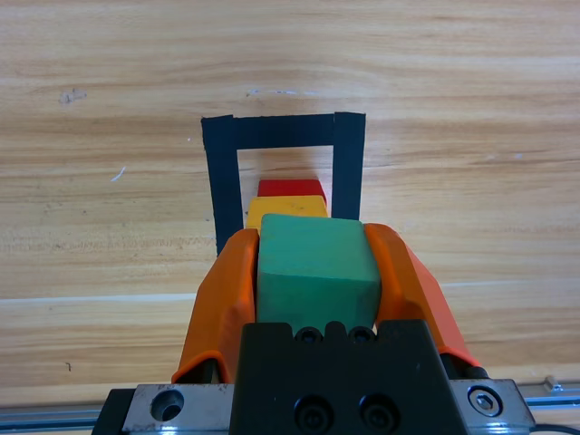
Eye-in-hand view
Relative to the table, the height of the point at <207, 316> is 0.15 metres.
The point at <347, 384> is 0.18 metres above the table.
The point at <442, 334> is 0.16 metres above the table.
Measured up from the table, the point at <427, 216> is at 0.00 metres.
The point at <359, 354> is 0.18 metres above the table.
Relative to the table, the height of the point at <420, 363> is 0.18 metres.
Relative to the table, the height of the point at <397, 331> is 0.17 metres.
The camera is 0.23 metres above the table.
